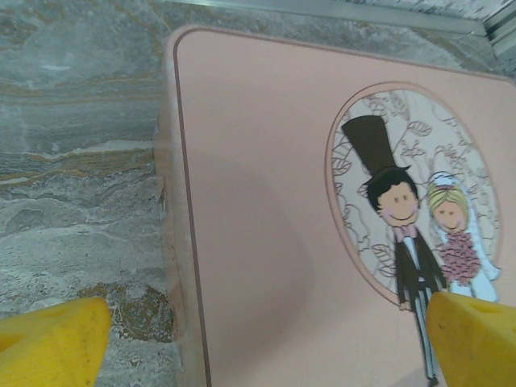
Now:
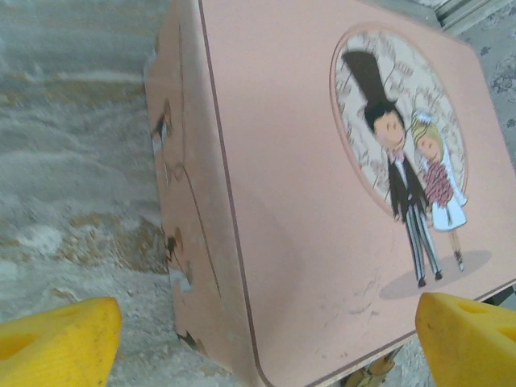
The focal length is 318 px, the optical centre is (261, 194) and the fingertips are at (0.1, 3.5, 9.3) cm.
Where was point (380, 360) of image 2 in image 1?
out of view
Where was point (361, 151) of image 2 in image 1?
[360, 235]
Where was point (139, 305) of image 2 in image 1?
[142, 375]
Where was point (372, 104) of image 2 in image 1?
[377, 177]
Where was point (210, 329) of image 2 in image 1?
out of view
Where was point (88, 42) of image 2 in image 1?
[101, 115]
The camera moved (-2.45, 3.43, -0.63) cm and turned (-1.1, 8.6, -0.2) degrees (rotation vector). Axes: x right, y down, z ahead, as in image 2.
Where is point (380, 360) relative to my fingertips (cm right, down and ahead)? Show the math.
Match in image 1: out of view, so can't triangulate
Estimated depth ≈ 20.6 cm
Right of the camera ≈ 7.8 cm
Down from the camera ≈ 10.9 cm
From the fingertips = (right, down, depth) − fingertips = (7.8, 10.9, 20.6) − (0.1, 3.5, 9.3) = (7.7, 7.4, 11.3) cm
If I closed now, would that point be between the fingertips? no
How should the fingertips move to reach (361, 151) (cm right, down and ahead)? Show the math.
Match in image 1: (360, 235)
Lens distortion: small
Without the rotation = (360, 235) rotated by (1.1, -8.6, 0.2) degrees = (309, 228)
Disparity in y = 228 − 151 = 77 px
Pixels from centre = 228 − 194 = 34 px
Depth = (focal length × move down − pixels from centre × move ahead) ÷ disparity = (318 × 3.43 − 34 × (-0.63)) ÷ 77 = (1090.74 − (-21.42)) ÷ 77 = 1112.16 ÷ 77 = 14.4 cm
Right of the camera = (x − centre x) × depth ÷ focal length = (361 − 261) × 14.4 ÷ 318 = 4.5 cm
Down from the camera = (y − centre y) × depth ÷ focal length = (151 − 194) × 14.4 ÷ 318 = -1.9 cm
From the fingertips = (right, down, depth) − fingertips = (4.5, -1.9, 14.4) − (0.1, 3.5, 9.3) = (4.4, -5.4, 5.1) cm
If I closed now, would that point be between the fingertips? no
